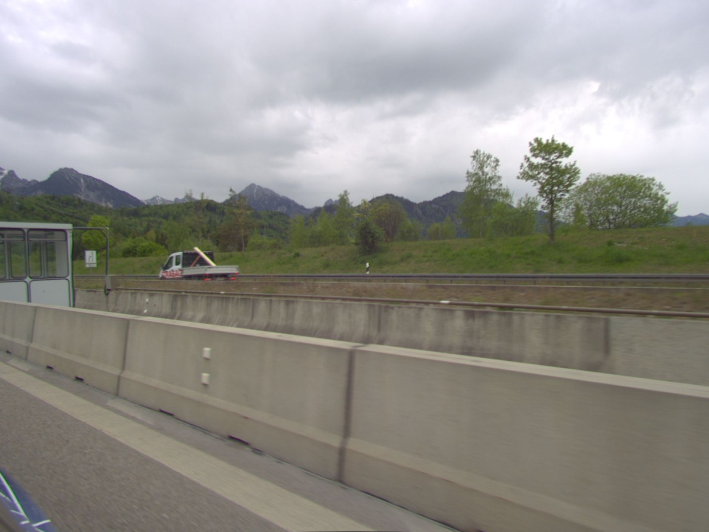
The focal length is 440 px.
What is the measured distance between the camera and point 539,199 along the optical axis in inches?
1320

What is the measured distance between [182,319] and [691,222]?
2989 cm

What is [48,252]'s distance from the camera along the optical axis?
49.4 ft

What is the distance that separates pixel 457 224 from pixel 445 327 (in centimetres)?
3529

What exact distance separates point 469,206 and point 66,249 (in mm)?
33982

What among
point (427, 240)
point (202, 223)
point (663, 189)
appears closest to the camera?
point (663, 189)

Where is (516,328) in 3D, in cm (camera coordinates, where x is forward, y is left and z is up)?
(617, -226, -84)

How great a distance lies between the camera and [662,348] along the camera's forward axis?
5076 mm

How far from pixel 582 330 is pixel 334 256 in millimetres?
32919

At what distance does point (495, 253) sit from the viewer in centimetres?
2851

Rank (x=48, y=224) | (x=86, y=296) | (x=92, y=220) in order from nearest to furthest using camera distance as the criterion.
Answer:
(x=48, y=224), (x=86, y=296), (x=92, y=220)

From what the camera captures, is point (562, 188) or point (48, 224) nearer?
point (48, 224)

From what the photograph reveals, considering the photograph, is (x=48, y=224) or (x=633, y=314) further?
(x=48, y=224)

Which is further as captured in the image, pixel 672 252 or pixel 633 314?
pixel 672 252

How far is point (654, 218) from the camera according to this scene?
1301 inches

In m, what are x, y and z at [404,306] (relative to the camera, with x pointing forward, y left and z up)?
(7.26, -0.82, -0.64)

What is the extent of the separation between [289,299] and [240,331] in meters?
1.55

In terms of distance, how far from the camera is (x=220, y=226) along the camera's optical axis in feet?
180

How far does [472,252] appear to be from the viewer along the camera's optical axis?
3008cm

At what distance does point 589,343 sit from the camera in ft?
18.2

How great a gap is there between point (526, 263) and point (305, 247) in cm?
2632

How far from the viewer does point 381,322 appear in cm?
761

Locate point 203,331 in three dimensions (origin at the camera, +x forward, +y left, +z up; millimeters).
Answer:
(10658, 3632, -1528)
